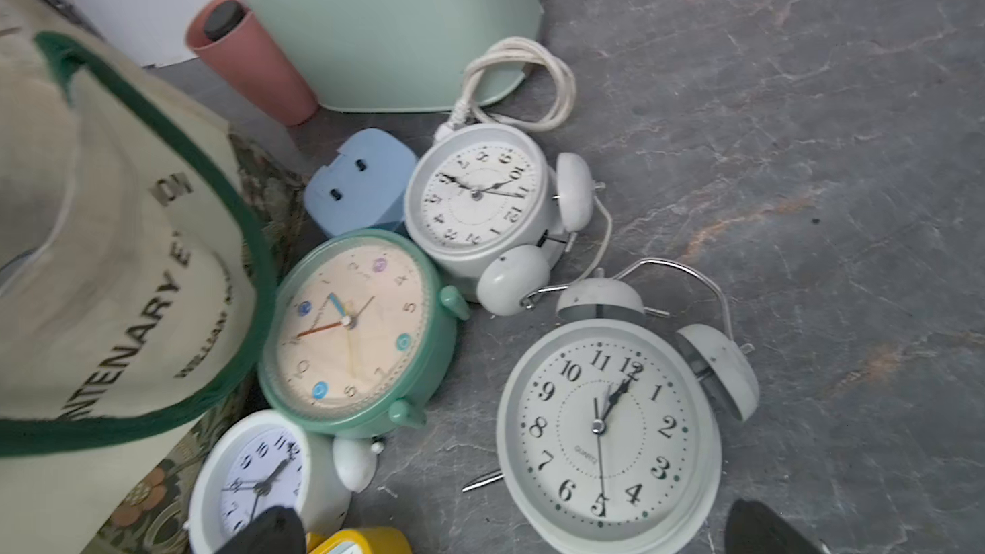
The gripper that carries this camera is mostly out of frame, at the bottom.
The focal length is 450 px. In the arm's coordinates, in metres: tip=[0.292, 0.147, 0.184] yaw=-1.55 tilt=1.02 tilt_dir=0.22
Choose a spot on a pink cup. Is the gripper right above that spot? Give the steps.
Pink cup: at (247, 58)
Spot straight below the gripper: (603, 538)
Offset right in the image ≈ -0.278 m
Offset up in the image ≈ 0.347 m
Image right, in the arm's axes = (cos(yaw), sin(yaw)) = (cos(-1.55), sin(-1.55)) = (0.021, -1.000)
Image up, in the arm's axes = (-sin(yaw), cos(yaw)) = (1.000, 0.021)
Move = offset right * image right + offset up * image up = -0.278 * (0.021, -1.000) + 0.347 * (1.000, 0.021) = (0.341, 0.285) m
New position = tip + move = (0.292, 0.147) + (0.341, 0.285) = (0.633, 0.432) m
Distance to move = sqrt(0.341^2 + 0.285^2) = 0.444 m
Lined up (within 0.02 m)? 0.444 >= 0.02, so no
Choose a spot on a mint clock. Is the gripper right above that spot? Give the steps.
Mint clock: at (359, 347)
Spot straight below the gripper: (603, 538)
Offset right in the image ≈ -0.141 m
Offset up in the image ≈ 0.097 m
Image right, in the arm's axes = (cos(yaw), sin(yaw)) = (cos(-1.55), sin(-1.55)) = (0.021, -1.000)
Image up, in the arm's axes = (-sin(yaw), cos(yaw)) = (1.000, 0.021)
Move = offset right * image right + offset up * image up = -0.141 * (0.021, -1.000) + 0.097 * (1.000, 0.021) = (0.094, 0.143) m
New position = tip + move = (0.292, 0.147) + (0.094, 0.143) = (0.386, 0.290) m
Distance to move = sqrt(0.094^2 + 0.143^2) = 0.171 m
Lined up (within 0.02 m)? 0.171 >= 0.02, so no
